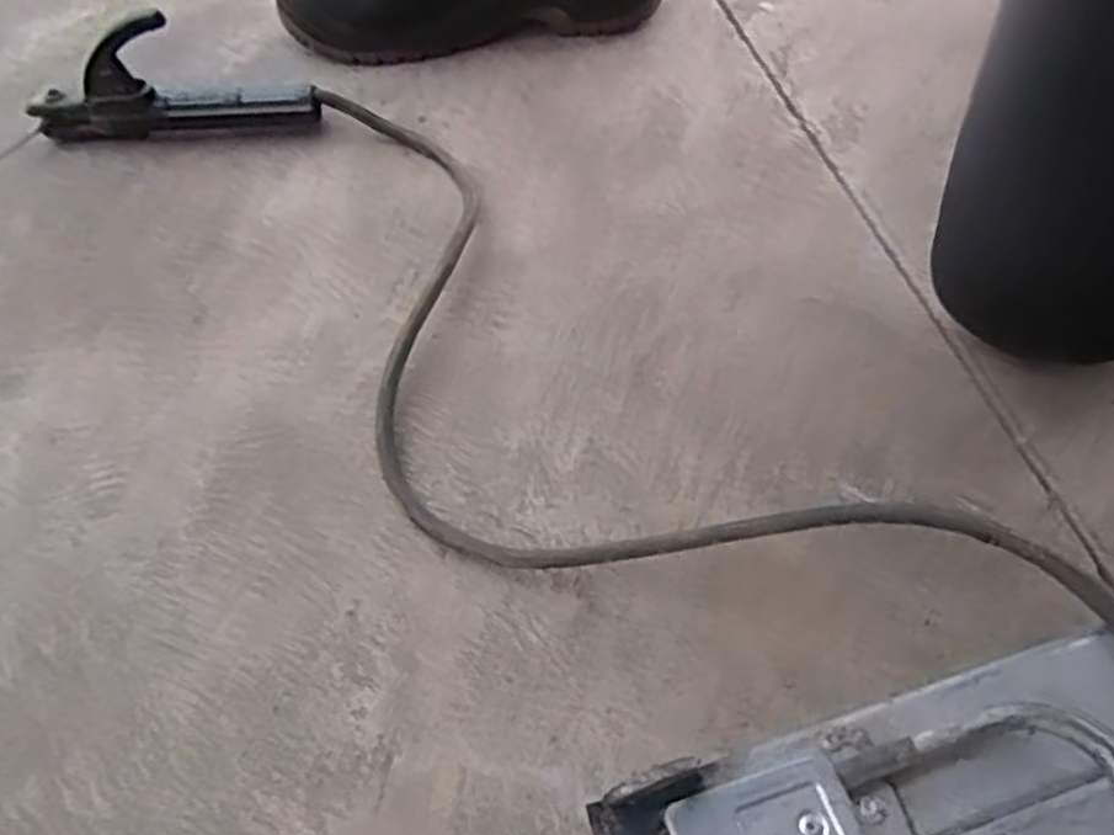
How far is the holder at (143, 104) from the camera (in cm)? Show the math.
Edges: (26, 113), (316, 90)
Real size ≈ 20.0 cm
Size in pixels = √((316 − 26)² + (113 − 90)²) = 291 px
Focal length ≈ 840 px
Depth = focal length × real size / size in pixels = 840 × 20.0 / 291 = 57.7 cm
